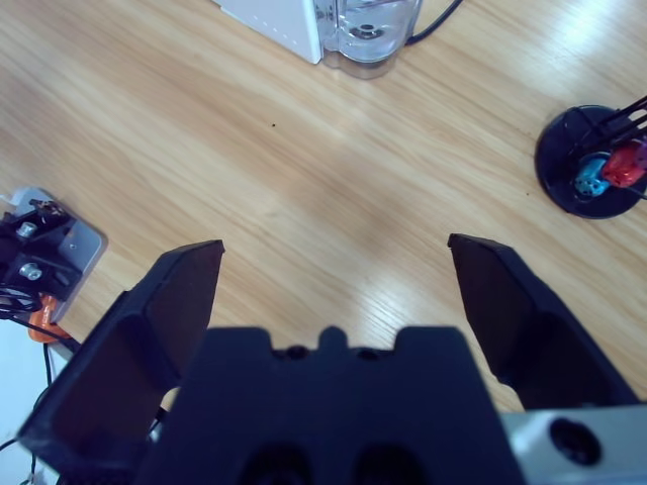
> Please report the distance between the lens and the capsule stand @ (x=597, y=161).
0.25 metres
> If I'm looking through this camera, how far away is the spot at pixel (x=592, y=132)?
0.27 metres
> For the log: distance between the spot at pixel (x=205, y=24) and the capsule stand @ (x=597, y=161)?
0.40 metres
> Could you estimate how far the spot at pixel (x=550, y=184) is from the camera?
0.28 metres
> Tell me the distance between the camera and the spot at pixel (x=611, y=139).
0.24 metres
